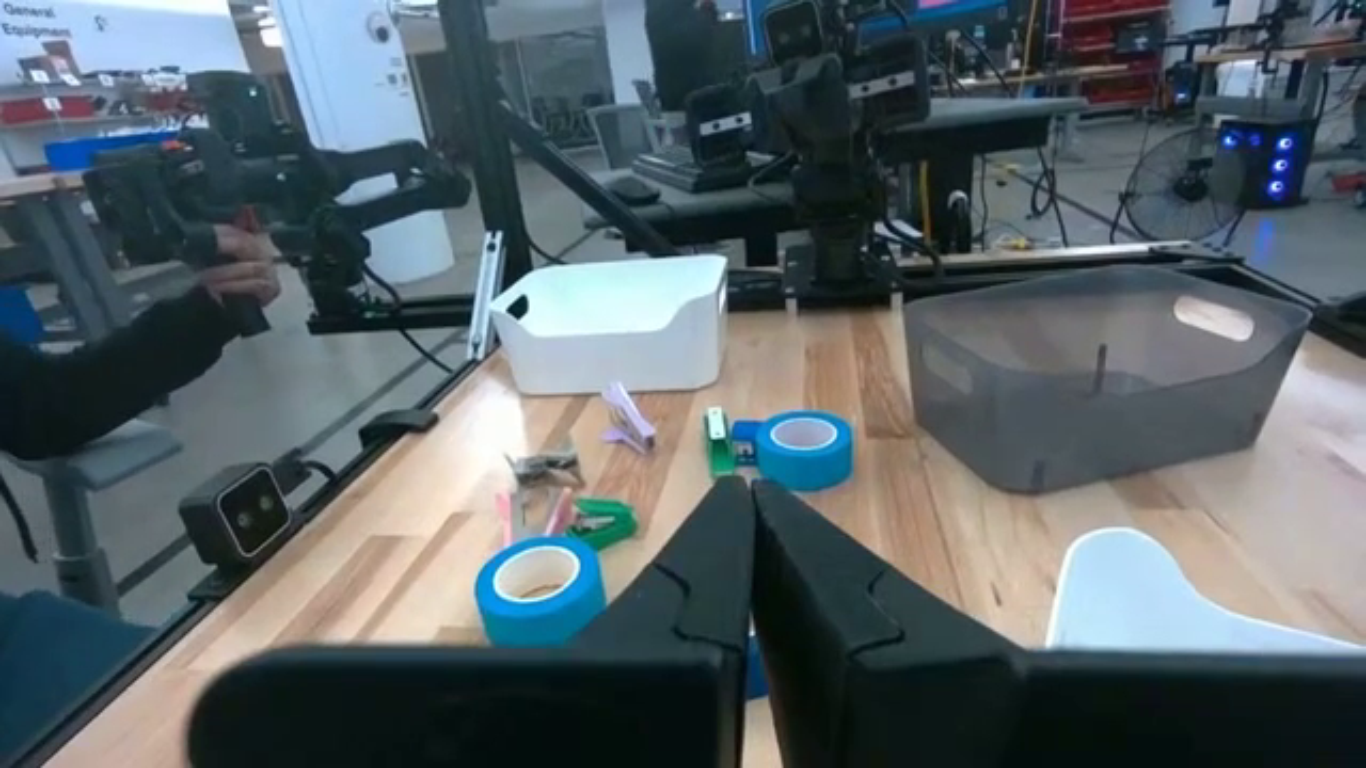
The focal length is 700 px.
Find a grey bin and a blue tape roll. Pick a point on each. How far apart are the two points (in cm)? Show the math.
Grey bin: pixel (1140, 370), depth ≈ 51.1 cm
Blue tape roll: pixel (538, 585), depth ≈ 34.5 cm
Gap across the image ≈ 42.6 cm
Depth gap = 51.1 - 34.5 = 16.6 cm
Distance = sqrt(gap across the image^2 + depth gap^2) = sqrt(42.6^2 + 16.6^2) = 45.7 cm
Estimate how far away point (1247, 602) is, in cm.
30.7
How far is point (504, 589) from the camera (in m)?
0.34
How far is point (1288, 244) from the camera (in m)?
3.33
